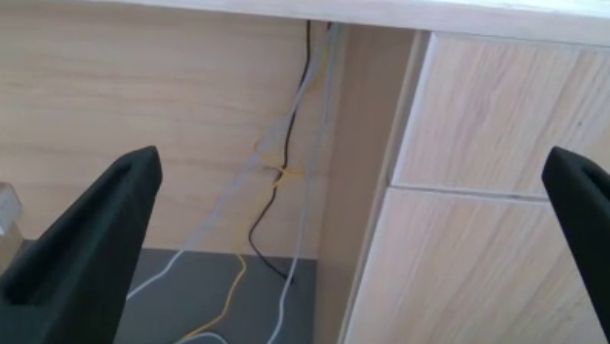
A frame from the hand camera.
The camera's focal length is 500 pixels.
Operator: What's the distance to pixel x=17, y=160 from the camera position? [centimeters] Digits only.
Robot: 106.8
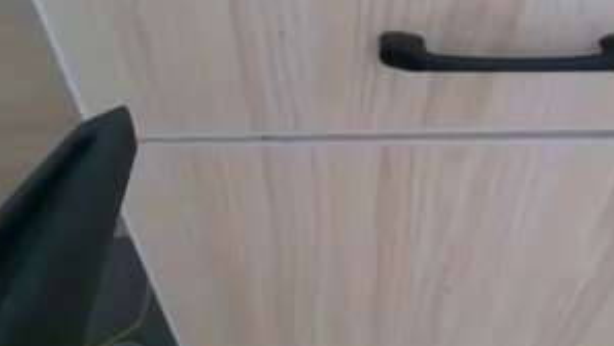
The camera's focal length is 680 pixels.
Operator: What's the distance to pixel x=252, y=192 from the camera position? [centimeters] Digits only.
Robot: 44.5
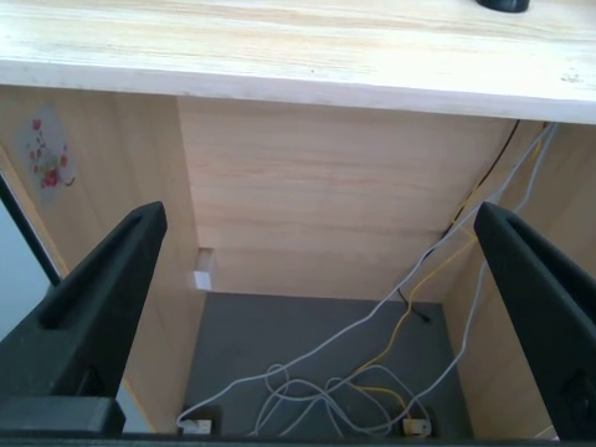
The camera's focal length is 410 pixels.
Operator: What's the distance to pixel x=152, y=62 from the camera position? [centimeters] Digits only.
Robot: 28.8
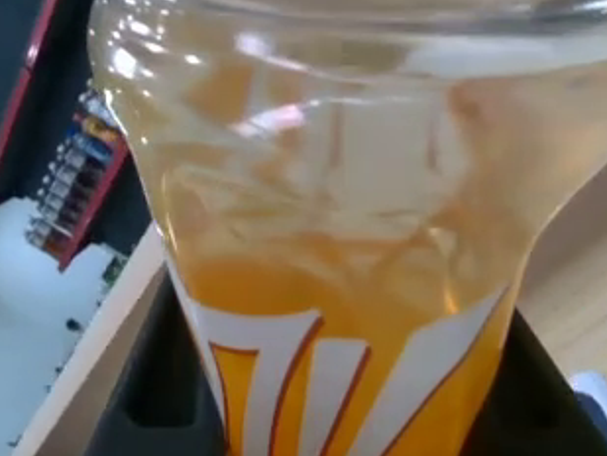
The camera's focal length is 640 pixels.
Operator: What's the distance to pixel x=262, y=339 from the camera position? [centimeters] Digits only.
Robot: 7.5
